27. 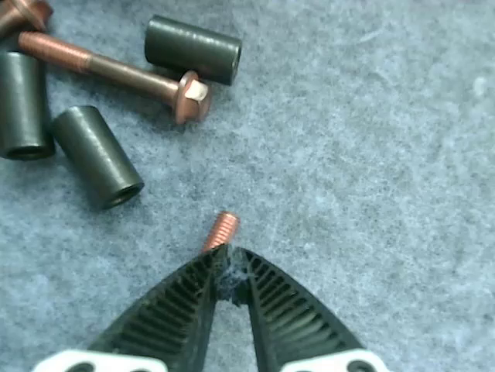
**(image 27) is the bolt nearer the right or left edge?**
left

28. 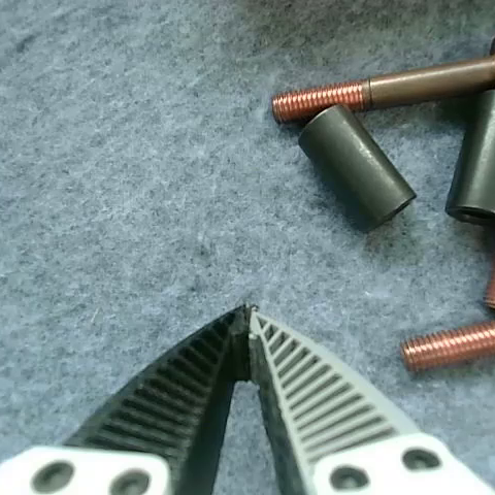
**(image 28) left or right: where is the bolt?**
right

